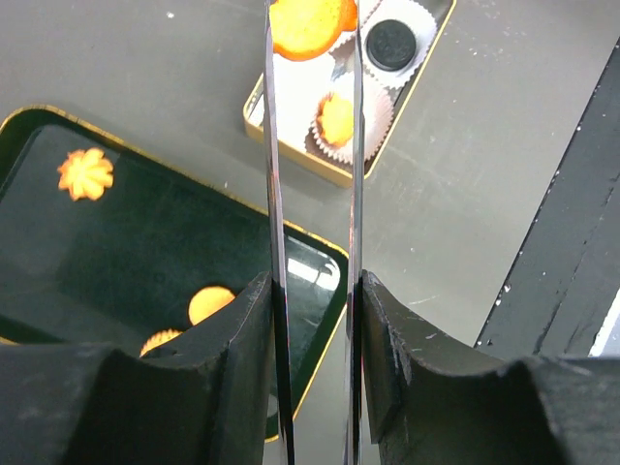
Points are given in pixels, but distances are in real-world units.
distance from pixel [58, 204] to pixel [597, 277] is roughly 519mm
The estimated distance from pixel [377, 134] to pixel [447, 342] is 271mm.
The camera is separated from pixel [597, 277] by 387mm.
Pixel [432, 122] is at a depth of 369mm.
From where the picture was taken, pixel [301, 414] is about 346mm away.
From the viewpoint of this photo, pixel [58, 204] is 317mm away.
